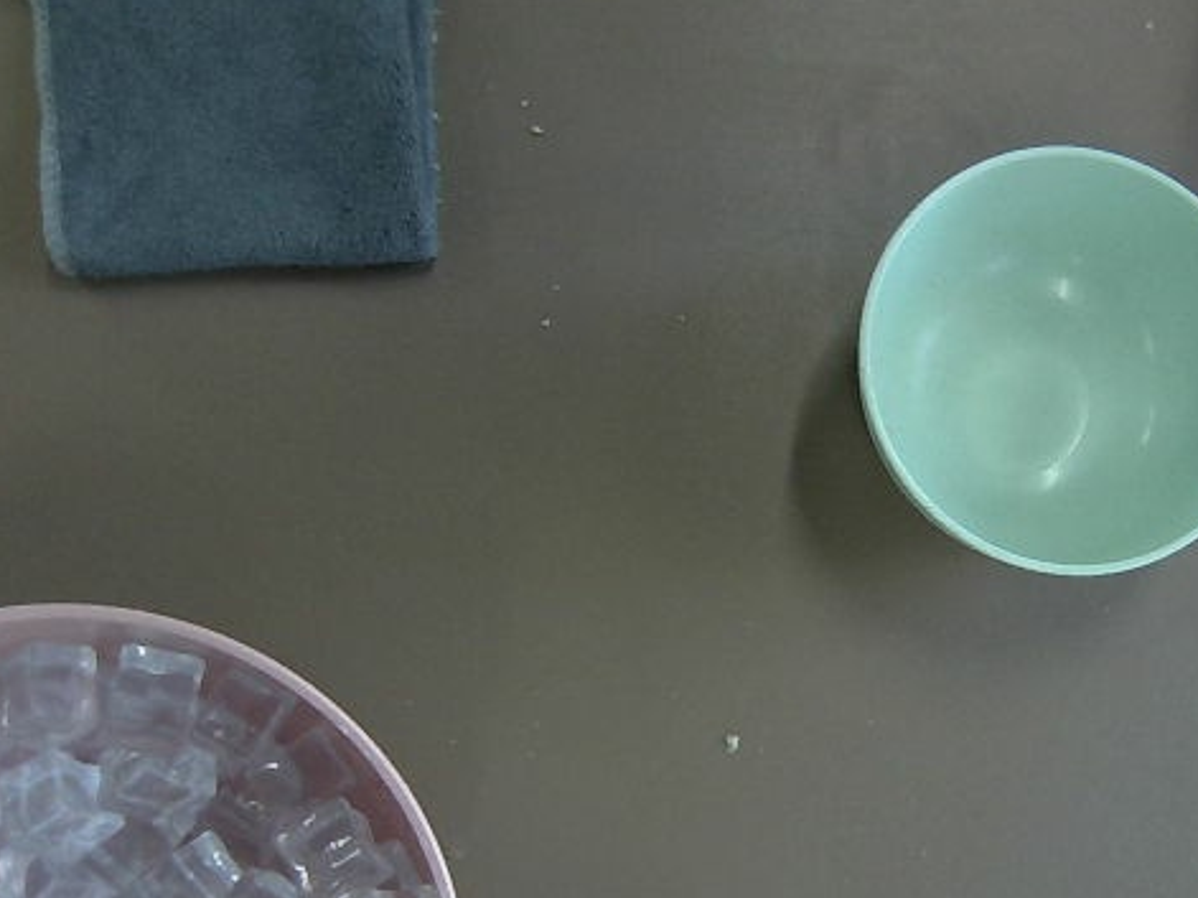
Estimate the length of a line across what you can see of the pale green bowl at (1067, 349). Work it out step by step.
Physical span ≈ 13.3 cm
Edges: (1069, 148), (1069, 573)
Span in the image = 573 - 148 = 425 px
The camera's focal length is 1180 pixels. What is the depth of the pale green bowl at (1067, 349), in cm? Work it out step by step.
Distance = focal length · physical span / span in the image = 1180 · 13.3 / 425 = 36.9 cm
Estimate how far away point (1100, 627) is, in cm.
41.7
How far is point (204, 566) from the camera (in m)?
0.39
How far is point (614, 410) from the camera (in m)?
0.40
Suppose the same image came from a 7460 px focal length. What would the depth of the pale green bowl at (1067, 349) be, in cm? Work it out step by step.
Distance = focal length · physical span / span in the image = 7460 · 13.3 / 425 = 233.5 cm
